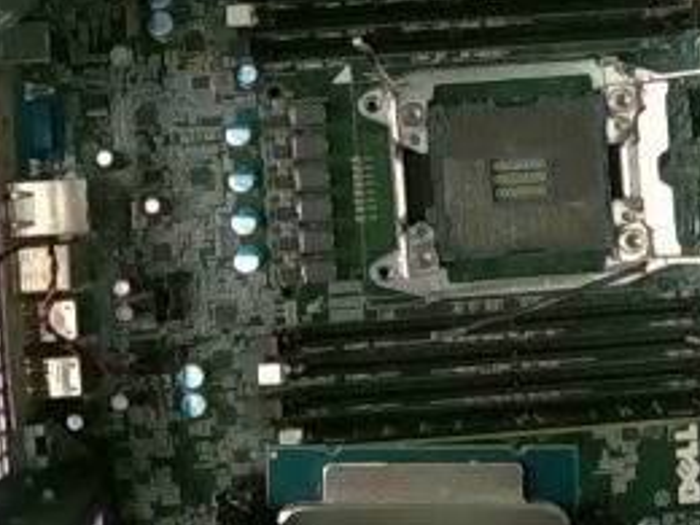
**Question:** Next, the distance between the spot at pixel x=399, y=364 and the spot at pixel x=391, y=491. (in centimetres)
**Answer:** 20.4

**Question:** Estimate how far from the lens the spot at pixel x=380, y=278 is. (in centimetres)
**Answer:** 35.5

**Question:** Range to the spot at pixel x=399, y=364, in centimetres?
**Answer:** 35.6

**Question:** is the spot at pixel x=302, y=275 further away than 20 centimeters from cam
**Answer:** Yep

